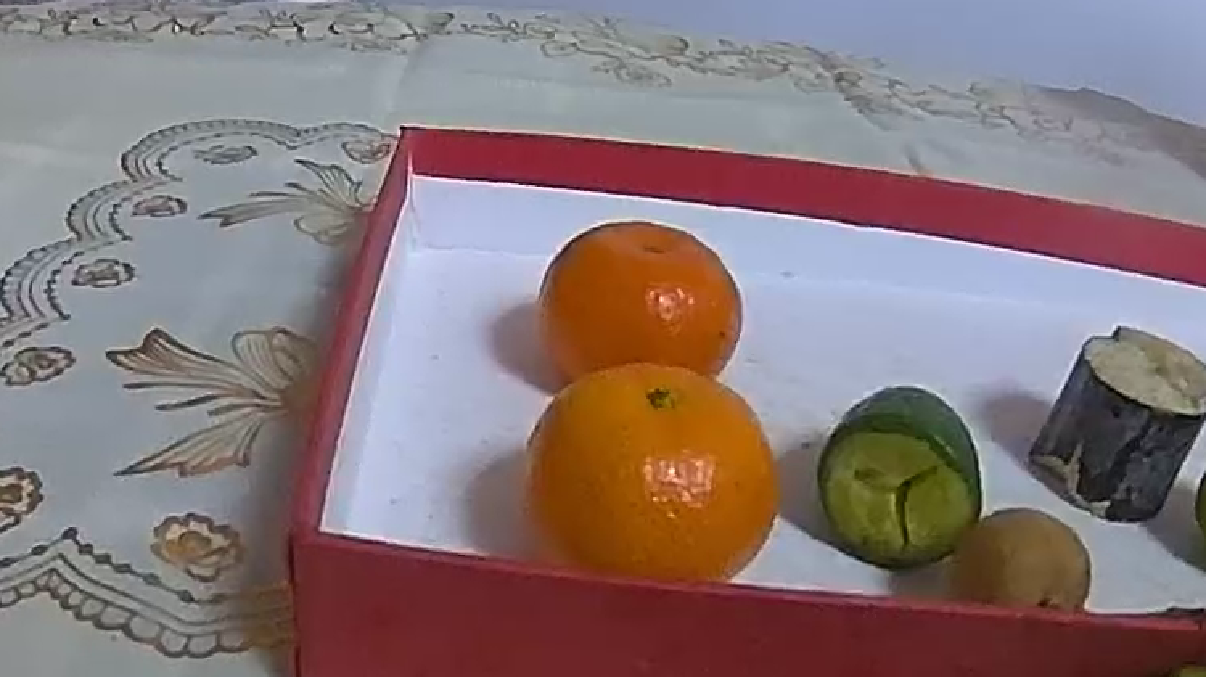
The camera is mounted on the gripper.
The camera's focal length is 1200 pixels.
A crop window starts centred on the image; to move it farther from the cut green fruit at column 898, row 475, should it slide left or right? left
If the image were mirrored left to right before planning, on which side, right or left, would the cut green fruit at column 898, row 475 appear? left
